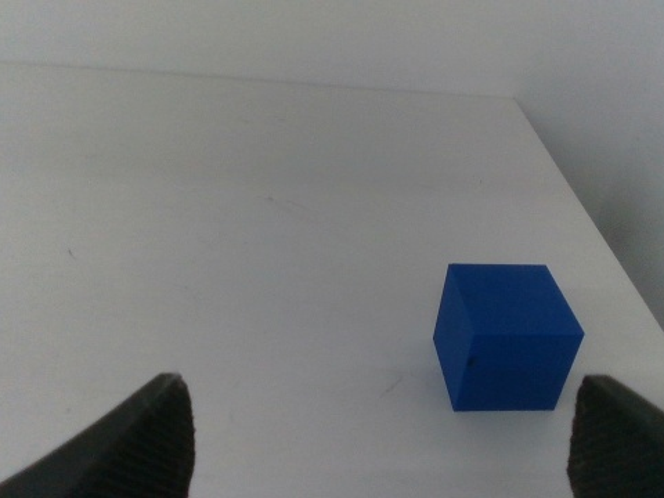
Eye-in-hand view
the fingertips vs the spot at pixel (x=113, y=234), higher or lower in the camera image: Lower.
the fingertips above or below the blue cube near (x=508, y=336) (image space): Below.
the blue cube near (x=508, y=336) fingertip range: 16cm.
